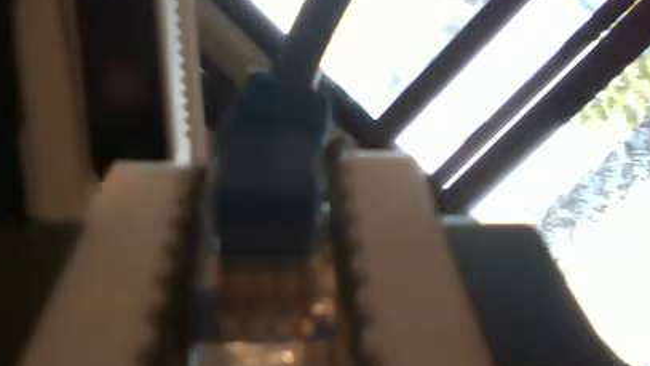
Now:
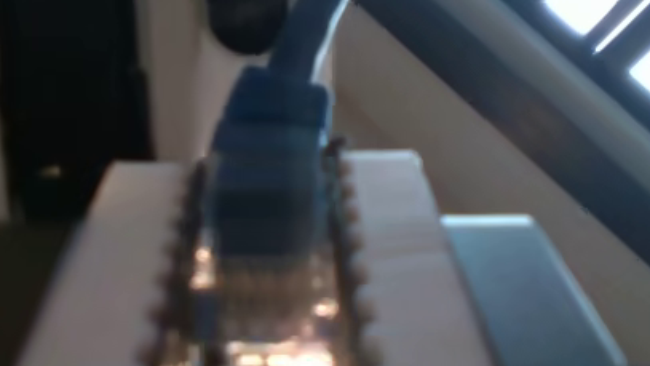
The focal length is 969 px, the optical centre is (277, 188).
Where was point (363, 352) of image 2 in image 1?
on the gripper
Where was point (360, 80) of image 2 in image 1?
hidden
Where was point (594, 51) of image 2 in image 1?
[442, 189]
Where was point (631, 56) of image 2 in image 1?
[480, 192]
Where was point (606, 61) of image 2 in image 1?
[457, 196]
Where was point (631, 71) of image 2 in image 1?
[480, 206]
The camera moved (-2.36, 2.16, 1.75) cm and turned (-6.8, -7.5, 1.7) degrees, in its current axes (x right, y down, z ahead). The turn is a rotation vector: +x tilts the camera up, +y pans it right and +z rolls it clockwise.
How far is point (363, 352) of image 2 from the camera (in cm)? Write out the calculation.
Match in image 1: it moves with the camera, so can't triangulate
Depth ≈ 7.4 cm
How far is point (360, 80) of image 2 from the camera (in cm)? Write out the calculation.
Match in image 1: hidden, so can't triangulate
Depth ≈ 261.8 cm
